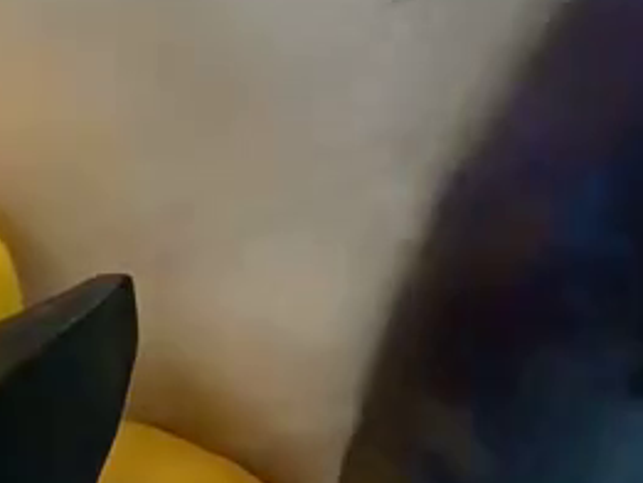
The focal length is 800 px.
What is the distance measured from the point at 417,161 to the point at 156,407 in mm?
71

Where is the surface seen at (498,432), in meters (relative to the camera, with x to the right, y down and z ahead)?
(0.031, 0.033, 0.141)

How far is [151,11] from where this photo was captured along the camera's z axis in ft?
0.296

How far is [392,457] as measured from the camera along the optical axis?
0.149 meters

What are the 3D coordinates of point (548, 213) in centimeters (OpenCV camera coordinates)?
(3.0, -0.4, 10.5)

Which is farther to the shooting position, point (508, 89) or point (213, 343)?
point (213, 343)

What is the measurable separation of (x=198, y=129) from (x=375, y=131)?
0.074 ft

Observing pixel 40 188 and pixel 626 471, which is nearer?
pixel 40 188

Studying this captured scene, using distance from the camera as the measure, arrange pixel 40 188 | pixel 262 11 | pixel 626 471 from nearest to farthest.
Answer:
pixel 262 11 < pixel 40 188 < pixel 626 471

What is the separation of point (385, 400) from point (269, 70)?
6.6 cm

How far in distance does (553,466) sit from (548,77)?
0.274 feet

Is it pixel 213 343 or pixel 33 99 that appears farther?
pixel 213 343

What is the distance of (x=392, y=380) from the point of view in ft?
0.437

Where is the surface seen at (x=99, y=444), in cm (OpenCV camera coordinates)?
(-2.7, 2.4, 9.9)

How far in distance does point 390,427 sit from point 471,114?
0.067m

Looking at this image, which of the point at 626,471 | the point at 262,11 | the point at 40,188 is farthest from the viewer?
the point at 626,471

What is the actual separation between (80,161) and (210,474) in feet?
0.186

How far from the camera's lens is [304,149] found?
10.2cm

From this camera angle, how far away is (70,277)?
12.3 centimetres

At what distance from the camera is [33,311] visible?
94 mm

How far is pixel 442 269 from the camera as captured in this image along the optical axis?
0.114 m

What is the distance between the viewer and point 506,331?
0.400ft

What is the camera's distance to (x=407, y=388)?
0.440 feet
